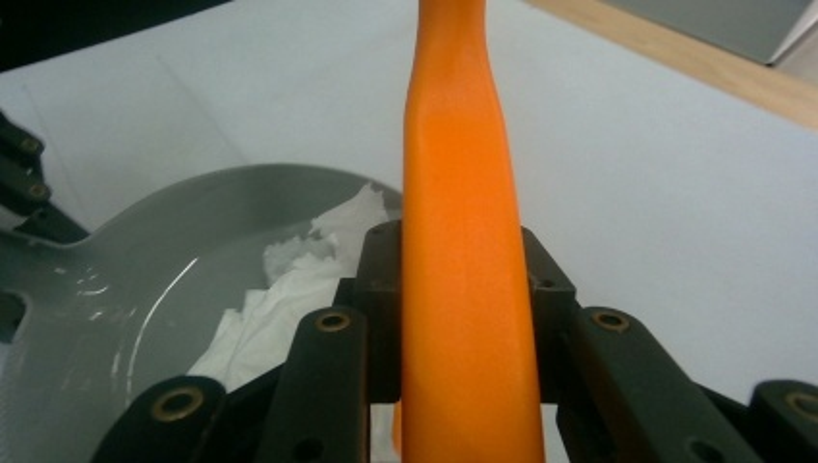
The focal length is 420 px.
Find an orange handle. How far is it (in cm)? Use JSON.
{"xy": [469, 359], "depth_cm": 6.9}
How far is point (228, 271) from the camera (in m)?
0.218
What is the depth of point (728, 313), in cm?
19.9
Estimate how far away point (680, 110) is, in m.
0.290
